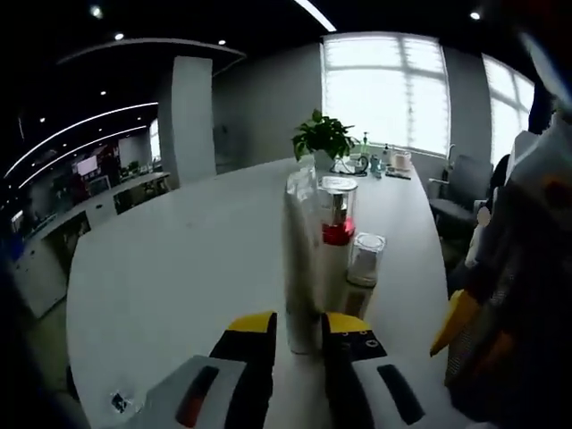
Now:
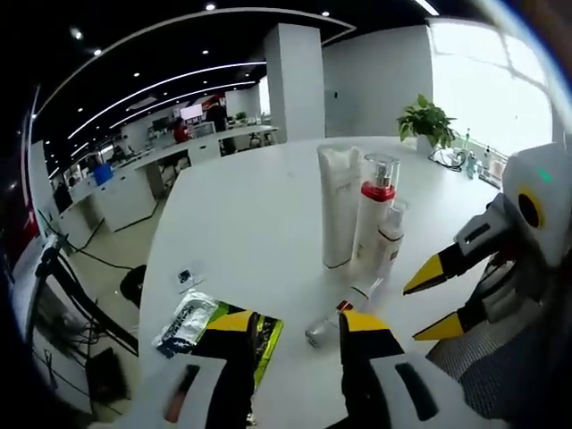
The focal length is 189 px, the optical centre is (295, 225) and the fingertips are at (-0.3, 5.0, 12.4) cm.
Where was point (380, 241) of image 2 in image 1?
[352, 294]
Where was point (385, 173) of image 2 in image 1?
[342, 203]
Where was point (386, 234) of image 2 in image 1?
[359, 282]
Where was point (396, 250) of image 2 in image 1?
[371, 295]
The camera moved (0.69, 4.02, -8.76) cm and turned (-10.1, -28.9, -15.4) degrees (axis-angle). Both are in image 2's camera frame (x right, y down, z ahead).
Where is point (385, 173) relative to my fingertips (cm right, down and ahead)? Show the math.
Match in image 1: (342, 203)
Lens distortion: too large to triangulate
Depth ≈ 19.7 cm
Right of the camera ≈ 10.6 cm
Down from the camera ≈ -6.1 cm
From the fingertips = (right, down, depth) - fingertips = (10.6, -6.1, 19.7) - (-0.3, 5.0, 12.4) = (10.9, -11.1, 7.3) cm
Between the fingers? no
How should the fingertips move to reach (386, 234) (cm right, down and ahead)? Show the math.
Match in image 1: (359, 282)
Lens distortion: small
With the camera's turn undone = (359, 282) rotated by (10.1, 28.9, 15.4) degrees = (470, 295)
Disparity in x = 470 - 386 = 84 px
Pixels from centre = 470 - 295 = 175 px
Depth = (focal length · move right - pixels from centre · move ahead) / disparity = (189 · 0.69 - 175 · (-8.76)) / 84 = (130.41 - (-1533)) / 84 = 1663.41 / 84 = 19.8 cm
Right of the camera ≈ 10.4 cm
Down from the camera ≈ 1.0 cm
From the fingertips = (right, down, depth) - fingertips = (10.4, 1.0, 19.8) - (-0.3, 5.0, 12.4) = (10.7, -4.0, 7.4) cm
Between the fingers? no
